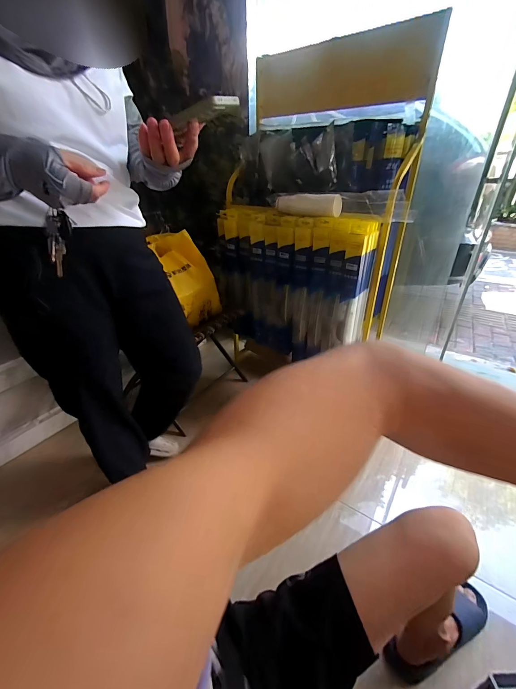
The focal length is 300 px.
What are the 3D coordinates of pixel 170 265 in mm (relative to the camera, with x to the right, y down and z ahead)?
(-331, -299, 1131)

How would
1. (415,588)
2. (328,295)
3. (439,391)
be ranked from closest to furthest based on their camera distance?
(439,391) < (415,588) < (328,295)

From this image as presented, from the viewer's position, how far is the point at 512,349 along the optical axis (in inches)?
79.87

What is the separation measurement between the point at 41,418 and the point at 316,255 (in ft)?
3.939

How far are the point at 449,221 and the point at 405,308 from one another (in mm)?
1444

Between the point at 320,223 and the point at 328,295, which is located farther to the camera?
the point at 328,295

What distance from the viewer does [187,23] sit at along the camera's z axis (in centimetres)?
124.2

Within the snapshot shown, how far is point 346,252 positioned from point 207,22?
3.843 ft

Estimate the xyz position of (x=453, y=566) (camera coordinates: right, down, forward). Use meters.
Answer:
(0.280, 0.316, 0.425)

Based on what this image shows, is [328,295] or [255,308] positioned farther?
[255,308]

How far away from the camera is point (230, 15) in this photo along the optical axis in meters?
1.162

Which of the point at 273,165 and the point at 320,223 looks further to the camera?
the point at 273,165

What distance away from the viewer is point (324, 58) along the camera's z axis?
103.2cm

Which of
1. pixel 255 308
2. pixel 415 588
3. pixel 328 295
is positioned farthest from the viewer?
pixel 255 308

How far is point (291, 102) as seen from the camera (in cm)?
114.7

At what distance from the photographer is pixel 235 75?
50.03 inches

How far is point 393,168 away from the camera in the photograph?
947 mm

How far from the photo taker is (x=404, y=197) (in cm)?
105.2

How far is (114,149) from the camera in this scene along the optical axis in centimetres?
55.4

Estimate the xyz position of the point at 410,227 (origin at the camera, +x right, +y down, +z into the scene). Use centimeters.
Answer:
(62.2, -47.7, 121.6)

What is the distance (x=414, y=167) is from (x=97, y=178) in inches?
39.35

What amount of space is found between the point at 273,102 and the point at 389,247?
72.5 centimetres

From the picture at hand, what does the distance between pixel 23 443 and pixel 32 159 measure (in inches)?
44.53
